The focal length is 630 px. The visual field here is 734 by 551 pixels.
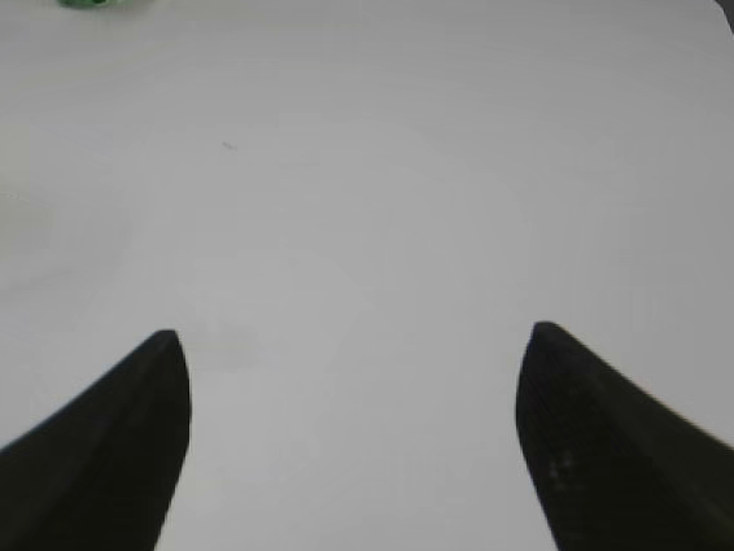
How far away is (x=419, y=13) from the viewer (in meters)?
0.56

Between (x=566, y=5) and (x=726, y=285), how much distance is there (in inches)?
12.22

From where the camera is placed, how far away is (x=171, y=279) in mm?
379

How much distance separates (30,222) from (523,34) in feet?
1.36

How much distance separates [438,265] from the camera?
1.295 feet

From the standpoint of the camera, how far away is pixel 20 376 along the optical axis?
34.0cm

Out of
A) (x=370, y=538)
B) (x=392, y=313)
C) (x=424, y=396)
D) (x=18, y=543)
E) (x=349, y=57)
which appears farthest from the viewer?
(x=349, y=57)

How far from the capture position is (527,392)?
0.12 meters

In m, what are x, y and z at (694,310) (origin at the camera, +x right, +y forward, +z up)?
(0.195, 0.385, -0.021)

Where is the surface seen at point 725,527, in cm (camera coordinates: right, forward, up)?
(3.5, 6.3, -2.4)

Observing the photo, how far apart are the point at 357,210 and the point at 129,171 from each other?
157 mm

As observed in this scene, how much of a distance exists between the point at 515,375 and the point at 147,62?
0.37 m

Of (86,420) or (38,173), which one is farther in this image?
(38,173)

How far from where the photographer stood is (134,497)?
3.74 inches

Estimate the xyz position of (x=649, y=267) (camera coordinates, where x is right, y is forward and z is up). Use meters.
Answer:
(0.177, 0.402, 0.005)

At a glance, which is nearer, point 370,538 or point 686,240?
point 370,538

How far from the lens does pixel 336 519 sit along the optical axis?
1.004 feet

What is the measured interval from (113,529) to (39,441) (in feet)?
0.05

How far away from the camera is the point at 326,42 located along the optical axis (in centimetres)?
52.4

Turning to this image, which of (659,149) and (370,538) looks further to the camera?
(659,149)

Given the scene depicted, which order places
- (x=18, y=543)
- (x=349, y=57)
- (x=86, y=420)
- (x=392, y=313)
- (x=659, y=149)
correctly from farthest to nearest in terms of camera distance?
(x=349, y=57) → (x=659, y=149) → (x=392, y=313) → (x=86, y=420) → (x=18, y=543)

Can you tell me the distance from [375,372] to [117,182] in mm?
217

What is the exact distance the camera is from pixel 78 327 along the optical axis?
1.174 feet
